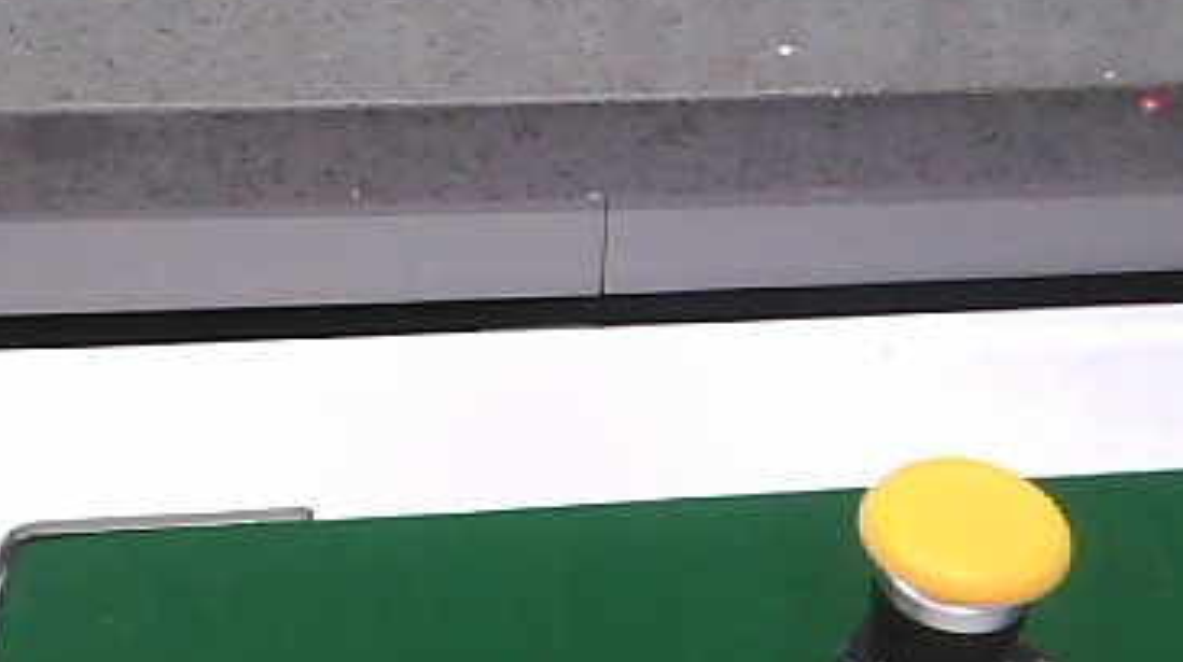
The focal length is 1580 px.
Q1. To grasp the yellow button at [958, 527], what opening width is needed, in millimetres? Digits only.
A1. 37

